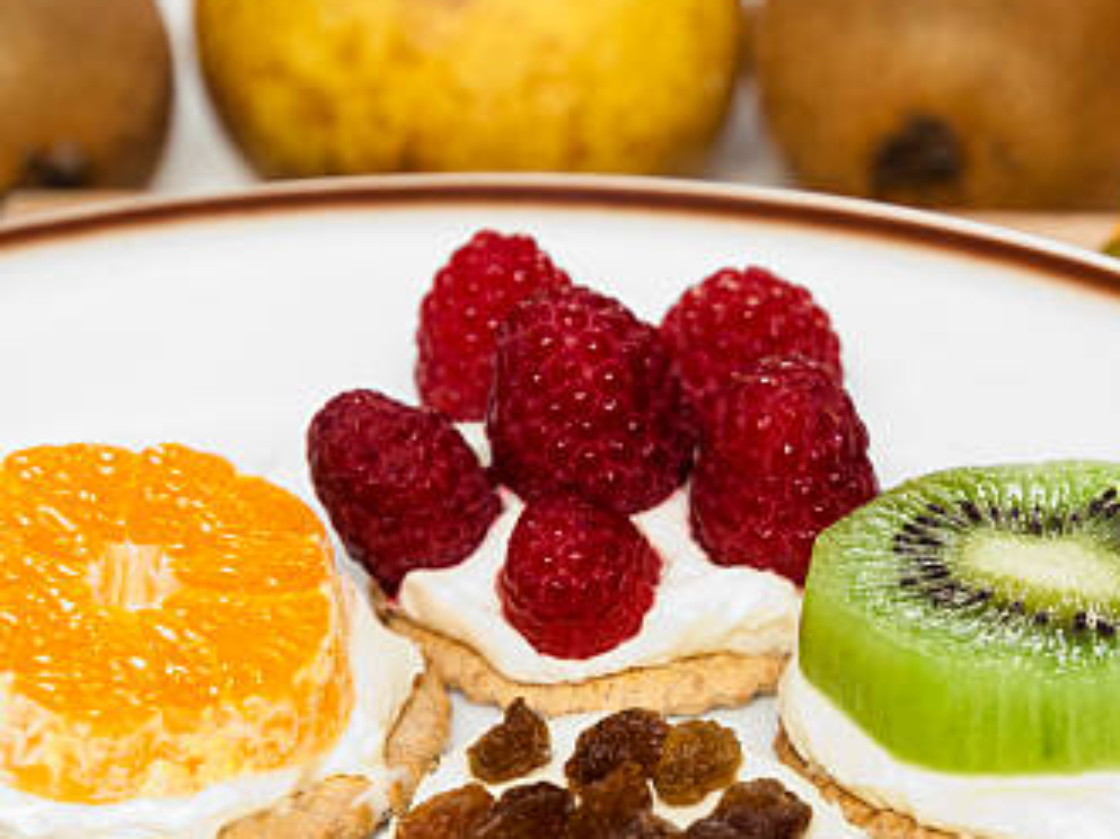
Does the green kiwi slice at column 1050, row 617 lie farther from the camera than the whole kiwi fruit at column 972, row 45? nope
Which would the camera see as farther away: pixel column 888, row 18 or the raspberry at column 587, row 404? Reply in plain English. For pixel column 888, row 18 versus the raspberry at column 587, row 404, the deeper object is pixel column 888, row 18.
Quick one: pixel column 465, row 59 nearer the lens than pixel column 516, row 414? nope
What is the distance between the camera and pixel column 546, row 749 (centimeters)? Reply in plain English. Pixel column 546, row 749 lies at roughly 33.9 centimetres from the camera.
Please estimate how far the raspberry at column 587, row 404 lies from the green kiwi slice at column 1050, row 617. (in centimeters) Reply in plain English. Taking depth into account, the raspberry at column 587, row 404 and the green kiwi slice at column 1050, row 617 are 5.1 centimetres apart.
distance pixel column 465, row 59 and the whole kiwi fruit at column 972, row 45
(in centimeters) Reply in plain English. The segment joining pixel column 465, row 59 and the whole kiwi fruit at column 972, row 45 has a length of 6.3 centimetres.
